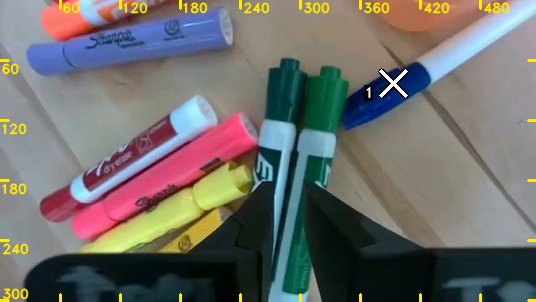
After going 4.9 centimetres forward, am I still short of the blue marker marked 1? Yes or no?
no
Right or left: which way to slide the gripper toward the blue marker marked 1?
right
